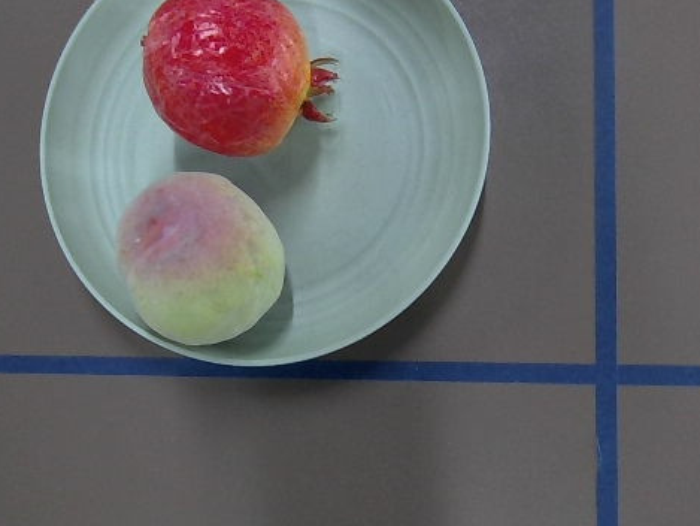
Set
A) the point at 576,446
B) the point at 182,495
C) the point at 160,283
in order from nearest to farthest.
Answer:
the point at 160,283
the point at 576,446
the point at 182,495

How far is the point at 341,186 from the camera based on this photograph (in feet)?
1.187

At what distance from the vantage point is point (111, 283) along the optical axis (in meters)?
0.352

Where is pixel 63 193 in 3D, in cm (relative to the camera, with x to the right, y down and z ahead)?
(-15.0, -3.6, 36.1)

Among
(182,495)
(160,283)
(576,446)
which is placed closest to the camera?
(160,283)

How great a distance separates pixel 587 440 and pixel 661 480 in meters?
0.039

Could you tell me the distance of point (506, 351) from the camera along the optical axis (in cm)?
34.7

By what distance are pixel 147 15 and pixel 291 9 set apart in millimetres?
79

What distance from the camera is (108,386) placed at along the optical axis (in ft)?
1.217

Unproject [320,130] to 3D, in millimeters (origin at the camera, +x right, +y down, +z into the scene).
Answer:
(-16, -70, 367)

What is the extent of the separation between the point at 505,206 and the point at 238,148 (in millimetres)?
138

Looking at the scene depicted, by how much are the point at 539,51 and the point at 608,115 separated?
4.9 centimetres

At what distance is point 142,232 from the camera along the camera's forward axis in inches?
11.82

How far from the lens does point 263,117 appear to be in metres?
0.313

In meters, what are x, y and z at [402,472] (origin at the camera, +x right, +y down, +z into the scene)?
(0.027, 0.107, 0.346)

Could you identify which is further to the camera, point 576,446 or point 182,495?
point 182,495

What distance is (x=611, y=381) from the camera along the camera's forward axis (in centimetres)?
33.9

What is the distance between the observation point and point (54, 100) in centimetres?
36.2

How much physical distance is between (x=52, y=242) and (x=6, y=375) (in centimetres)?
7.9

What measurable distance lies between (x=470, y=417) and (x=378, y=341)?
0.060 metres

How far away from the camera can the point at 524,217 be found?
0.354m

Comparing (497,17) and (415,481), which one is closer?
(415,481)
